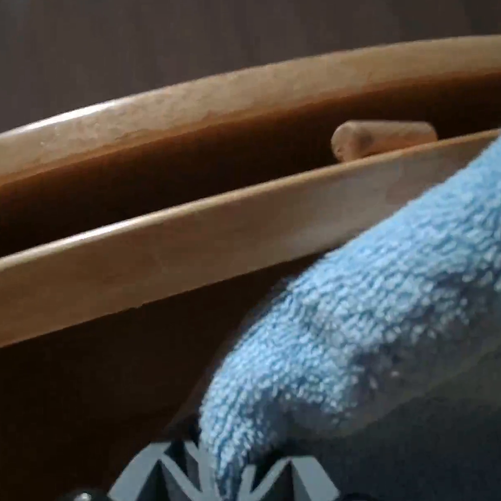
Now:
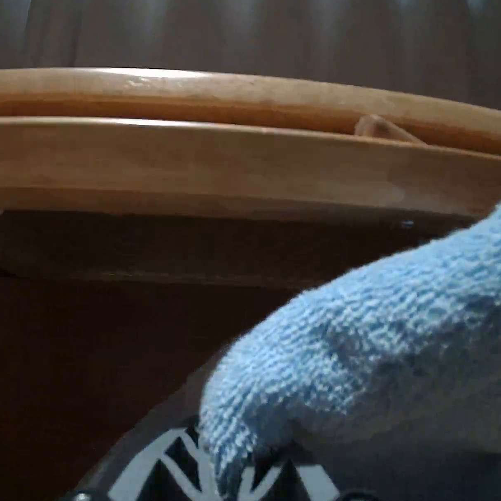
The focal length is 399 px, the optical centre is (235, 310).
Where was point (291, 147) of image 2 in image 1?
[271, 205]
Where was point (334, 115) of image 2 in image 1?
[291, 106]
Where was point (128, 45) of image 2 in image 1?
[2, 9]
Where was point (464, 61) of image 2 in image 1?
out of view
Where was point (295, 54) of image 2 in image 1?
out of view
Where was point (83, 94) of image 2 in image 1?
out of view
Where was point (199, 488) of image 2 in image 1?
on the gripper
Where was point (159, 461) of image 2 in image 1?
on the gripper
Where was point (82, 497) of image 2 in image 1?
on the gripper
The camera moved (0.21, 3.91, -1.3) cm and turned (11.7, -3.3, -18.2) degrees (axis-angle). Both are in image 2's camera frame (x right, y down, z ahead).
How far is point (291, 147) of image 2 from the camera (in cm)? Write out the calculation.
Match in image 1: (271, 205)
Lens distortion: small
With the camera's turn undone = (271, 205) rotated by (-11.7, 3.3, 18.2) degrees = (310, 307)
Shift in y = 307 − 147 = 160 px
Pixels from centre = 307 − 310 = -3 px
Depth = (focal length × move down − pixels from centre × move ahead) ÷ shift = (399 × 3.91 − (-3) × (-1.3)) ÷ 160 = (1560.09 − 3.9) ÷ 160 = 1556.19 ÷ 160 = 9.7 cm
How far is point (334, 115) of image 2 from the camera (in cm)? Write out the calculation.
Match in image 1: (291, 106)
Lens distortion: too large to triangulate
Depth ≈ 12.8 cm
